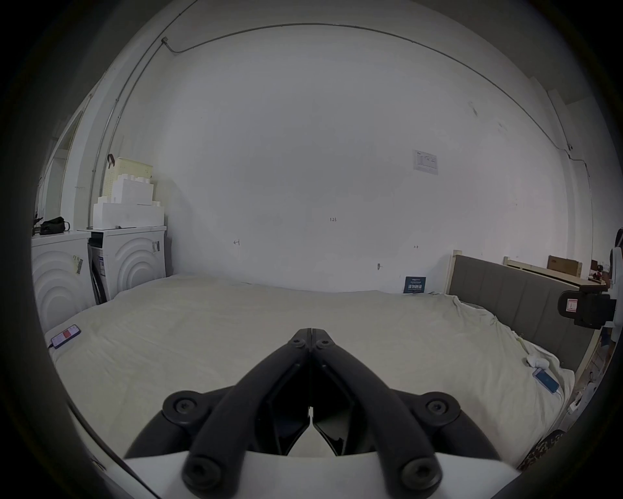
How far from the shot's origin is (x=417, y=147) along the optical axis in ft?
3.573

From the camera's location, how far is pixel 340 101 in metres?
1.065

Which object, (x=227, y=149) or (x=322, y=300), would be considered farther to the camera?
(x=227, y=149)

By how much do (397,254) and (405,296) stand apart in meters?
0.294

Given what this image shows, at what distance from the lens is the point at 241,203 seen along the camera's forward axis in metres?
1.182

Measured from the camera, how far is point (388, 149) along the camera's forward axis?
1.103 metres

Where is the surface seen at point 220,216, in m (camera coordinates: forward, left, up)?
(1.196, 0.651, 0.241)

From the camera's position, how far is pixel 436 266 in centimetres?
118.8

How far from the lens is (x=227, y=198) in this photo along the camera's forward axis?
1.180 m

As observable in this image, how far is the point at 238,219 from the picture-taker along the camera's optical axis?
1.195m

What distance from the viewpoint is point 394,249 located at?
1186 millimetres

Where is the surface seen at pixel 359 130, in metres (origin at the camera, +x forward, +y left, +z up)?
(1.093, -0.335, 0.842)

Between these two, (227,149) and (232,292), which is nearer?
(232,292)

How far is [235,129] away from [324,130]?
666 mm

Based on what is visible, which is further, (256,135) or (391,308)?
(256,135)

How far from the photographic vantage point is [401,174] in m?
1.124

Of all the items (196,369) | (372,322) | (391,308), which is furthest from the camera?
(391,308)

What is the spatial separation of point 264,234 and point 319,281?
0.483 m

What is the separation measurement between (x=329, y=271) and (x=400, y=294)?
500mm

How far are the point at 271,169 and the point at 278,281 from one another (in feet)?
2.492

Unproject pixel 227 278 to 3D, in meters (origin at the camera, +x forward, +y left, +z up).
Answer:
(1.242, 0.619, -0.211)

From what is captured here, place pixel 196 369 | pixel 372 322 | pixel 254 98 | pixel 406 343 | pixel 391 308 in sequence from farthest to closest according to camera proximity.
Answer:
pixel 254 98
pixel 391 308
pixel 372 322
pixel 406 343
pixel 196 369

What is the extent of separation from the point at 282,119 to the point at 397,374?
1544 mm
